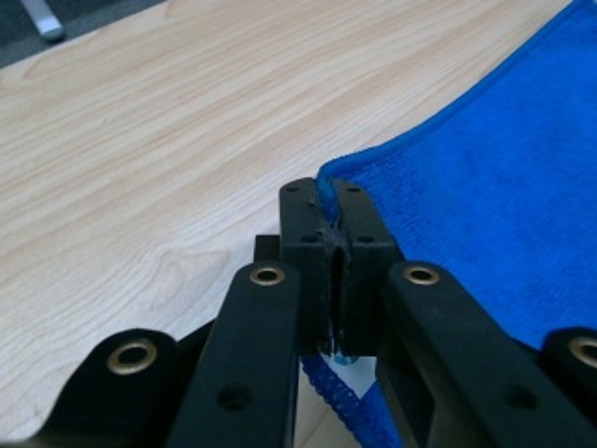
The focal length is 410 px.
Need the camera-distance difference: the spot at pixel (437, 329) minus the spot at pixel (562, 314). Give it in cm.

-9 cm

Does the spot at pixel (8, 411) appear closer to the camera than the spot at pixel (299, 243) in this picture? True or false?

false

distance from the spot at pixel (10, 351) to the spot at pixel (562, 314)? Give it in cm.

21 cm

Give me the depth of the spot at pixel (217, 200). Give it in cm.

18 cm

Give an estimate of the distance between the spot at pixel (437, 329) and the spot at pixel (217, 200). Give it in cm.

14 cm

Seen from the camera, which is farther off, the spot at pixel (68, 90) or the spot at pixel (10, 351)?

the spot at pixel (68, 90)

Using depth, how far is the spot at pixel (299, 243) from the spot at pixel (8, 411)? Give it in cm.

13 cm

